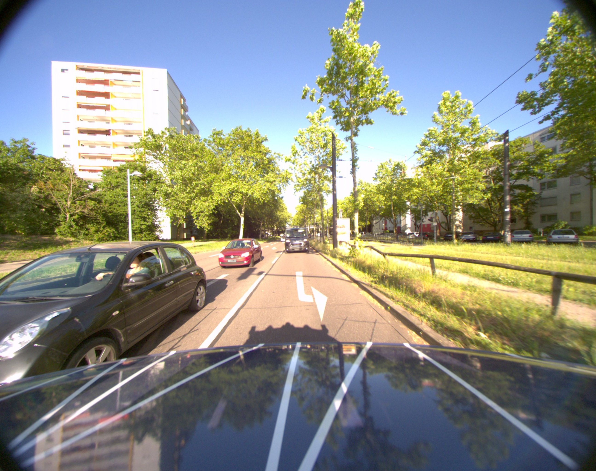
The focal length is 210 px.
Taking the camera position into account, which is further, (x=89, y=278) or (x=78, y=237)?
(x=78, y=237)

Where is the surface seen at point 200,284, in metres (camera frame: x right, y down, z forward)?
(-2.11, 1.01, 4.48)

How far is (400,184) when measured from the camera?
1169 inches

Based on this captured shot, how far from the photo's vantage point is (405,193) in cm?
3225

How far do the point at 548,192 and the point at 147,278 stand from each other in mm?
55877

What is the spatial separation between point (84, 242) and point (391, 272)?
2651 cm

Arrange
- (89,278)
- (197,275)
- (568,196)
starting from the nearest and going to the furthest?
(89,278), (197,275), (568,196)

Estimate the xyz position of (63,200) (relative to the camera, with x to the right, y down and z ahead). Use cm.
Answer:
(-2154, -337, 1914)

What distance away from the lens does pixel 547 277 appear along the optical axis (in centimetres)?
650

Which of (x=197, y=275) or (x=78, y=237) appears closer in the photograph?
(x=197, y=275)

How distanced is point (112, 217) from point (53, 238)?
575cm

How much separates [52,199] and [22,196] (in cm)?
249

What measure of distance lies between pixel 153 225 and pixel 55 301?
2973 cm

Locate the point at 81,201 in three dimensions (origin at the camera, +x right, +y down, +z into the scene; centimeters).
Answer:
(-2185, -366, 2101)

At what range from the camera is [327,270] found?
9.51 metres

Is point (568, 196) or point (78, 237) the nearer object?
point (78, 237)

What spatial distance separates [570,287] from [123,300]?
936cm

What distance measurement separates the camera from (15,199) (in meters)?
16.9

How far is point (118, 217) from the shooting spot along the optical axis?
24.1 meters

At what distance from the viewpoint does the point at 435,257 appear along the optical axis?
11.6 meters

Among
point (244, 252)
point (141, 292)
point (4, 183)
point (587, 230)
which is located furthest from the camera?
point (587, 230)

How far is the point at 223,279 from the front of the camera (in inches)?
328

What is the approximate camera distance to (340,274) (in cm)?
807
